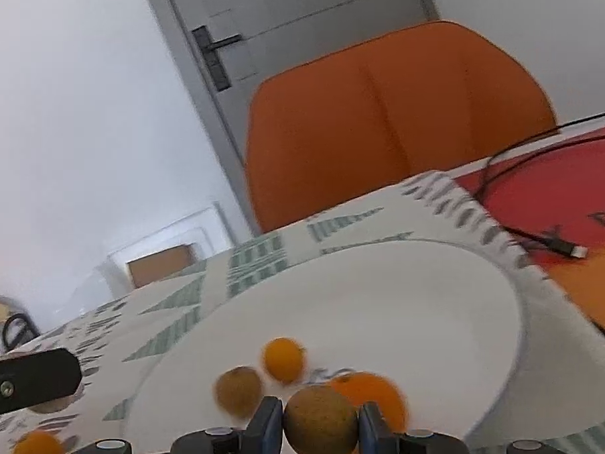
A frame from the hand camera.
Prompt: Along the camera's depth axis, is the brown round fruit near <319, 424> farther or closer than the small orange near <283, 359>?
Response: closer

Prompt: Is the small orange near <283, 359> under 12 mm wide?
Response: nope

